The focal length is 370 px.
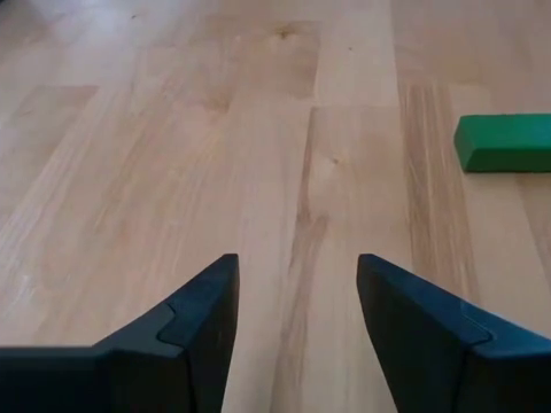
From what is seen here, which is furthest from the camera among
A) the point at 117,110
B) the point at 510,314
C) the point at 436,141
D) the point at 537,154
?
the point at 117,110

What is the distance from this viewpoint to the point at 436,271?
14.4 cm

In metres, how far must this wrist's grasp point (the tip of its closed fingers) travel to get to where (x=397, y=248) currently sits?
0.060

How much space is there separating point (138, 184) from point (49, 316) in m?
0.071

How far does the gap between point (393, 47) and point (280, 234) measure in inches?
6.25

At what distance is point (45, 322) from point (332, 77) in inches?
7.69

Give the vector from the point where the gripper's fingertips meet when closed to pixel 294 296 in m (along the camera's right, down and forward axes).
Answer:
(0.001, 0.014, 0.032)

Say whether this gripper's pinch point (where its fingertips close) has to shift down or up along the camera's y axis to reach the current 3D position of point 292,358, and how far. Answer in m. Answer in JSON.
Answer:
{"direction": "down", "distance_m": 0.032}

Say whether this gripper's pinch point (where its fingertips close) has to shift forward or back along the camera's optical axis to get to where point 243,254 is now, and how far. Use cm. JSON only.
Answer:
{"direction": "forward", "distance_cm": 4.5}

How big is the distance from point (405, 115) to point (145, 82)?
162 millimetres

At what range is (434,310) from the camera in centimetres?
7.0

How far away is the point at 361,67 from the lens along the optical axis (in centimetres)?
23.1

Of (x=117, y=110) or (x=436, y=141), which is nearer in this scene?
(x=436, y=141)

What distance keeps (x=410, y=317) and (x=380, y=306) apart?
0.014m

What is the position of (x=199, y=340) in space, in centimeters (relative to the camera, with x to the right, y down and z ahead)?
(-1.4, 2.4, 6.6)

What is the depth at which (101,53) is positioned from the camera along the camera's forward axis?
0.266 m

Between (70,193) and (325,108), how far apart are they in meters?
0.142

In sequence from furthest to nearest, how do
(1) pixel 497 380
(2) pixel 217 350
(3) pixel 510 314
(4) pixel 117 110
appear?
(4) pixel 117 110, (3) pixel 510 314, (2) pixel 217 350, (1) pixel 497 380

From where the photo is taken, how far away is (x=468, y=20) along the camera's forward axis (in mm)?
256

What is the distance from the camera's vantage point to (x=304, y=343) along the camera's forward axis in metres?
0.131

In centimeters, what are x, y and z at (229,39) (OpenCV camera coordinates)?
(-3.3, -11.9, 26.3)

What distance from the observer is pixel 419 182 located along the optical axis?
17.1 cm

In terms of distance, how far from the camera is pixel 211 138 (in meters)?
0.200

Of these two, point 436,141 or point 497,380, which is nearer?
point 497,380

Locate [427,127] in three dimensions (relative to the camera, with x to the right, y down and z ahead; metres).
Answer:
(0.078, -0.040, 0.193)

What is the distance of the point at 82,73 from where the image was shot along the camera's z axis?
0.252m
